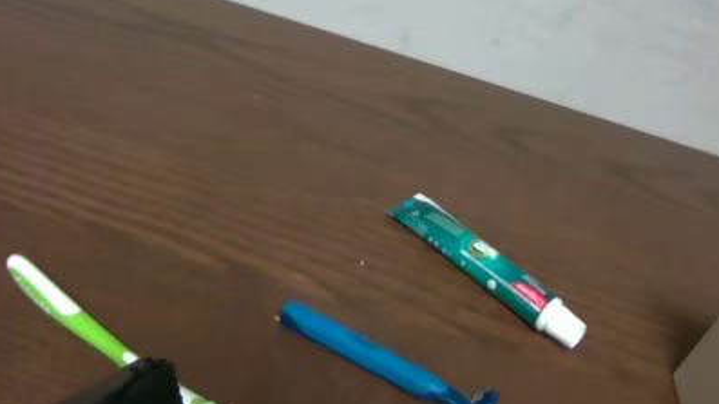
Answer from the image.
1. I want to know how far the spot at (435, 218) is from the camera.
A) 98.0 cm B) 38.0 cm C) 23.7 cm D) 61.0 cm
B)
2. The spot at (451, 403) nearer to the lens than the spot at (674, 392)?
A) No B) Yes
B)
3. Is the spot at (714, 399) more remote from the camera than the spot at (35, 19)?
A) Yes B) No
B)
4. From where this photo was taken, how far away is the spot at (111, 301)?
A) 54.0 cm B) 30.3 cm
B)
